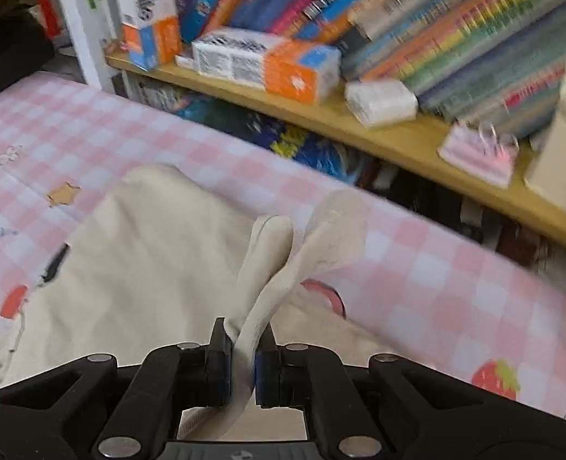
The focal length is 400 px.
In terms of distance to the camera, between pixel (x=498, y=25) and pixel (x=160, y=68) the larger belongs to pixel (x=160, y=68).
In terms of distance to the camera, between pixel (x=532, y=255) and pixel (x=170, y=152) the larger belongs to pixel (x=170, y=152).
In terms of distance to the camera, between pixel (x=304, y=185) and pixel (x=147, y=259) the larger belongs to pixel (x=304, y=185).
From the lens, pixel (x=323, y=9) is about 34.1 centimeters away.
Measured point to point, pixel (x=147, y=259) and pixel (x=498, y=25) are 32.0 centimeters apart.
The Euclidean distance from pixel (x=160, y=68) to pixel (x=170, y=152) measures 12.2 centimeters.
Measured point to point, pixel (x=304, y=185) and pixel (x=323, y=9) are 16.8 centimeters apart.
